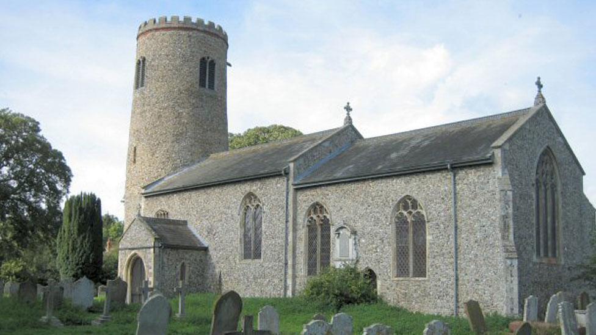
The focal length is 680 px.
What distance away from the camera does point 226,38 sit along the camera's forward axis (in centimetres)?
4053

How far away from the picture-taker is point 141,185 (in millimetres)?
37281

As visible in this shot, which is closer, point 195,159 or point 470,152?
point 470,152

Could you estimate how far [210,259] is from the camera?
1182 inches

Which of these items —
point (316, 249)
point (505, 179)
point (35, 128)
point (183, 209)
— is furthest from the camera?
point (35, 128)

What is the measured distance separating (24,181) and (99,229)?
1013 cm

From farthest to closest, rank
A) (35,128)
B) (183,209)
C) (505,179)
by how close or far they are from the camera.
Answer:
1. (35,128)
2. (183,209)
3. (505,179)

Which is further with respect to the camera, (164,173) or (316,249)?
(164,173)

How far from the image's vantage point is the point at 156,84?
3781 cm

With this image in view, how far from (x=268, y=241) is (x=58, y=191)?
19503 mm

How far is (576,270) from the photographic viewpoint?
24156 millimetres

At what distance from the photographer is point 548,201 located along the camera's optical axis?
23.8 metres

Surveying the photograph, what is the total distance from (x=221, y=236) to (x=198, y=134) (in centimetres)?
974

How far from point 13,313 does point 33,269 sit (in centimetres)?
3778

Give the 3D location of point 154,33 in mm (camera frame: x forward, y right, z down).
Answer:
(38375, -8062, -7564)

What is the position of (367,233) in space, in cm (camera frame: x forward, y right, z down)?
(2419, 246, 234)

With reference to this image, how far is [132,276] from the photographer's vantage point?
30266 millimetres

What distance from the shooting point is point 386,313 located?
21.5m

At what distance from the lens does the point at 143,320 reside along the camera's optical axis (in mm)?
12656

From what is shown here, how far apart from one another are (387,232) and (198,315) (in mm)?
6972

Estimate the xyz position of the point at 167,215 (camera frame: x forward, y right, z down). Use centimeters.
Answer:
(3309, -633, 231)

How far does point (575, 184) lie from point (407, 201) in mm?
7017

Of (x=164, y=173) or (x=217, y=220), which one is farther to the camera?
(x=164, y=173)
